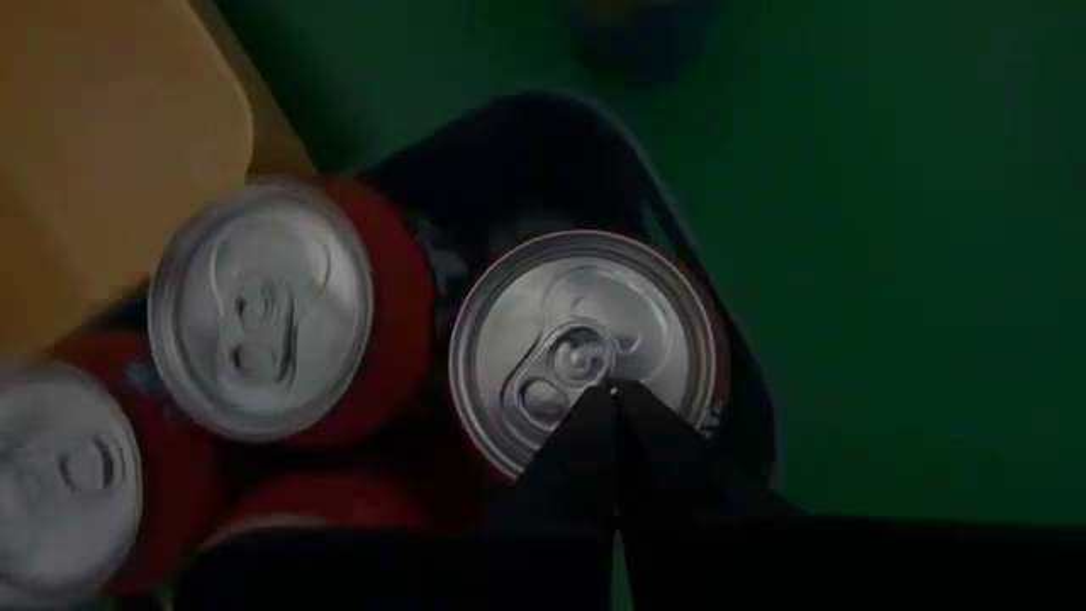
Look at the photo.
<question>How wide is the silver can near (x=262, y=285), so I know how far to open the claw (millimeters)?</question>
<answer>Something like 44 mm.</answer>
